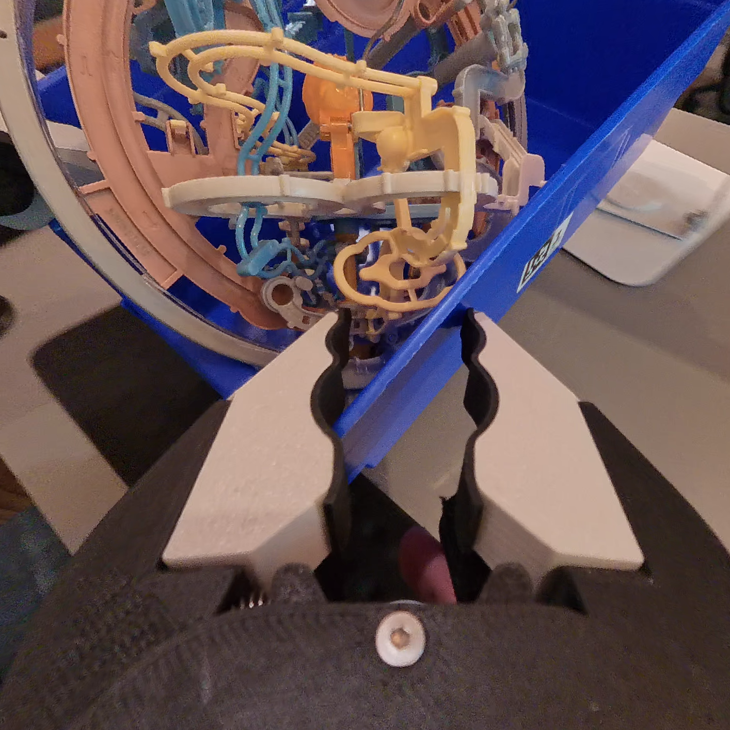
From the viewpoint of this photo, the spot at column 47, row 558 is 43.6 centimetres away.
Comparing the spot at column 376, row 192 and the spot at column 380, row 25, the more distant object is the spot at column 380, row 25.
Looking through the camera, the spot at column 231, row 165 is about 15.7 centimetres away.
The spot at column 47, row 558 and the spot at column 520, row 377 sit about 50.9 centimetres from each other.
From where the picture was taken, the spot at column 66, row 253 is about 42.6 centimetres away.
